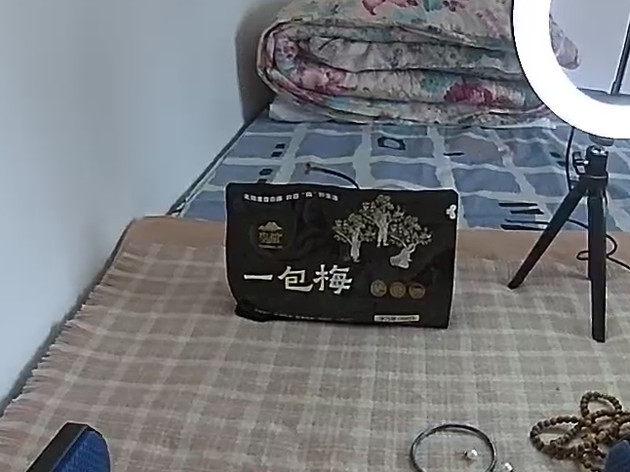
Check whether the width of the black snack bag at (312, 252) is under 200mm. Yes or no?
Yes.

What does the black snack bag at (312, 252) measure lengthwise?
Approx. 235mm.

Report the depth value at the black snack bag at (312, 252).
Approx. 622mm.

